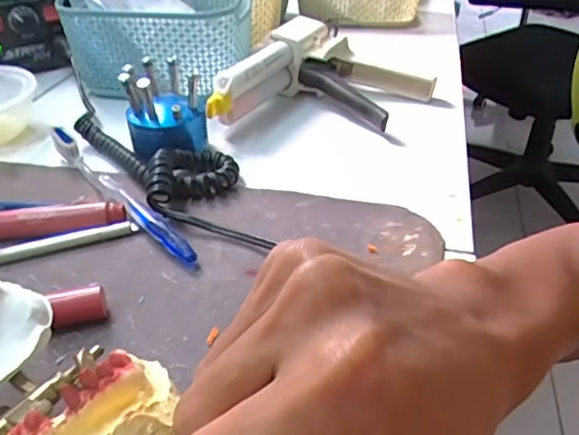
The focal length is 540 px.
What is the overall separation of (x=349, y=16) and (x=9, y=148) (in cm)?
42.0

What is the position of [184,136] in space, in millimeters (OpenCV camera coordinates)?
(-77, -60, 402)

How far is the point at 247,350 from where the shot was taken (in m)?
0.141

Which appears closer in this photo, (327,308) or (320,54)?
(327,308)

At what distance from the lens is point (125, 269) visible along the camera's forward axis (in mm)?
311

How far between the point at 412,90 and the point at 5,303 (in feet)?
1.249

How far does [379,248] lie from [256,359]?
199 mm

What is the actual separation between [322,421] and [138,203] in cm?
25.7

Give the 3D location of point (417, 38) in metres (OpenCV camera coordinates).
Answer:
(0.150, -0.211, 0.641)

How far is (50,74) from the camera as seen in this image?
1.883ft

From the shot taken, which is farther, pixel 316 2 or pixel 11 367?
pixel 316 2

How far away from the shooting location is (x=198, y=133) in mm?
412

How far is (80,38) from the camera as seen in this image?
1.565 ft

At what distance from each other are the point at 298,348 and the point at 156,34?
0.395 metres

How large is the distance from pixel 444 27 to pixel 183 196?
0.489m

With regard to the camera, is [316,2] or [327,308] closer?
[327,308]

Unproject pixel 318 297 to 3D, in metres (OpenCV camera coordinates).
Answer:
(0.007, 0.020, 0.134)

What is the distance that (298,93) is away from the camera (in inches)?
19.85

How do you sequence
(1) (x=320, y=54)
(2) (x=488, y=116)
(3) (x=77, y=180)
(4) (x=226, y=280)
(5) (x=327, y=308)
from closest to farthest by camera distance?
(5) (x=327, y=308) → (4) (x=226, y=280) → (3) (x=77, y=180) → (1) (x=320, y=54) → (2) (x=488, y=116)

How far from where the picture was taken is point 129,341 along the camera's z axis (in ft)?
0.890

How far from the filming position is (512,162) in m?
1.620

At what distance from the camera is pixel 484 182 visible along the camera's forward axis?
1577mm

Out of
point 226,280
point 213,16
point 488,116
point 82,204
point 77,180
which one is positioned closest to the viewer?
point 226,280
